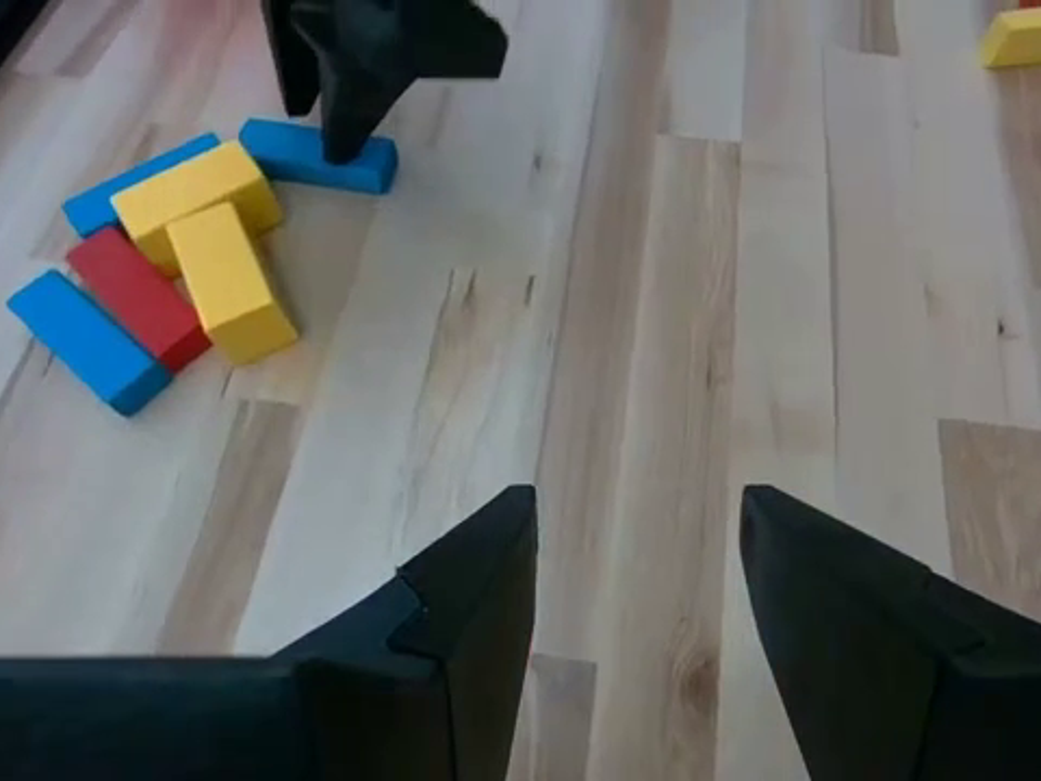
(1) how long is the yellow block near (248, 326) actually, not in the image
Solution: 6.8 centimetres
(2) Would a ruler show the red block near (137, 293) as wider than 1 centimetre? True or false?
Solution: true
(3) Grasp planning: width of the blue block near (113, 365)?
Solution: 2.5 centimetres
